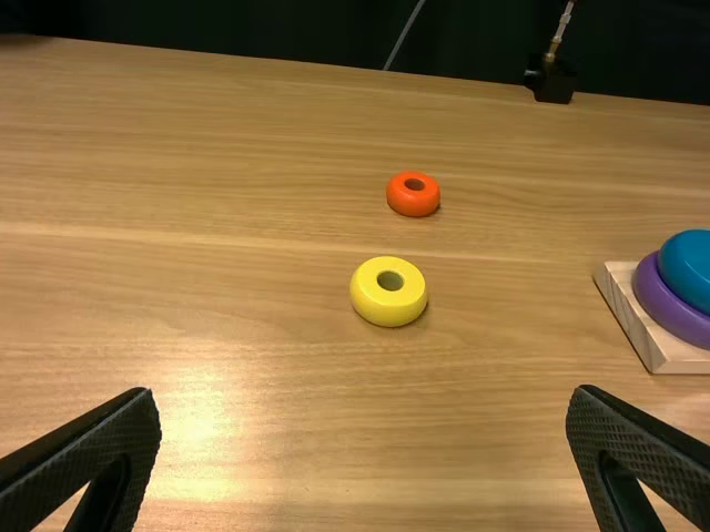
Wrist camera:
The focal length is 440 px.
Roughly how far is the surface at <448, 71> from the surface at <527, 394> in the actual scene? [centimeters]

Roughly 55.5 cm.

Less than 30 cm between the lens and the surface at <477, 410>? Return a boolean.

True

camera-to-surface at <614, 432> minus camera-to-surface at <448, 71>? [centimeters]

-58.8 cm.

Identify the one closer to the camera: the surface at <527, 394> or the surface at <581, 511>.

The nearer one is the surface at <581, 511>.

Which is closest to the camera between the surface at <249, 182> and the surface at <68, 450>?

It looks like the surface at <68, 450> is nearer.

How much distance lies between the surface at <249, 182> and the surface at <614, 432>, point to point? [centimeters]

My estimate is 33.0 cm.

